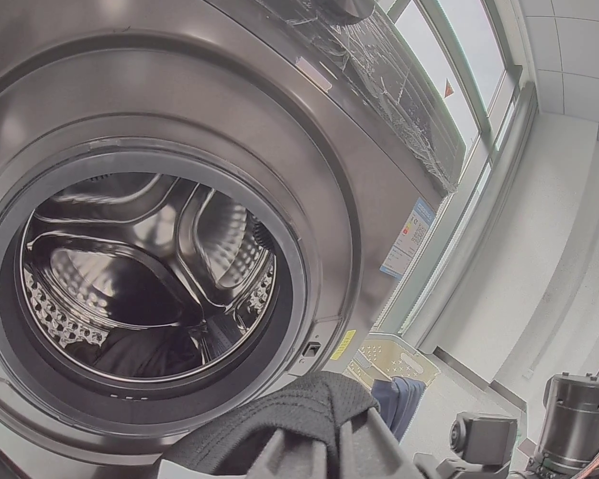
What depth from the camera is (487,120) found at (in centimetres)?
159.5

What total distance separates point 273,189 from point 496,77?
2.612 metres

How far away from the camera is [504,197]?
70.55 inches

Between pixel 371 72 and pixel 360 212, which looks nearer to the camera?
pixel 371 72

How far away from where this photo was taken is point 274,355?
28.1 cm

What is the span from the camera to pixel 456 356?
1.829 metres

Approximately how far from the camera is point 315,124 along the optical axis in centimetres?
19.6

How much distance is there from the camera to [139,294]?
459 millimetres

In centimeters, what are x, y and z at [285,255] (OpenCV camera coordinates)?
(-1.3, 1.4, 23.2)

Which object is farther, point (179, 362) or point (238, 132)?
point (179, 362)

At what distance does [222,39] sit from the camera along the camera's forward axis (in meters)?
0.138

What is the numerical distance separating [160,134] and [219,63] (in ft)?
0.205

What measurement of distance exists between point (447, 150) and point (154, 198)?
46.3cm

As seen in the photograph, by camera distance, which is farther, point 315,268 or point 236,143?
point 315,268

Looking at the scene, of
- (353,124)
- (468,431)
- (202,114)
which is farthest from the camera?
(353,124)

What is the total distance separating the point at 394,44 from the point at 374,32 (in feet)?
0.102

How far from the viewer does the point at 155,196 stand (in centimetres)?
40.2

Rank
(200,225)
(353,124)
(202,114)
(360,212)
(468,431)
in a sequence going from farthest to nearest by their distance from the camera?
(200,225)
(360,212)
(353,124)
(202,114)
(468,431)

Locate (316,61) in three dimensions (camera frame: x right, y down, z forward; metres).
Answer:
(0.011, -0.139, 0.170)

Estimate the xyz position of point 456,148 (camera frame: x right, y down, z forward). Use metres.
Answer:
(0.217, -0.131, 0.297)

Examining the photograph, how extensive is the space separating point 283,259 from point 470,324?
2290 millimetres

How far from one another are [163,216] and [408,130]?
0.409 meters

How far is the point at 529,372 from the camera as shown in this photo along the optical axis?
146.9 cm
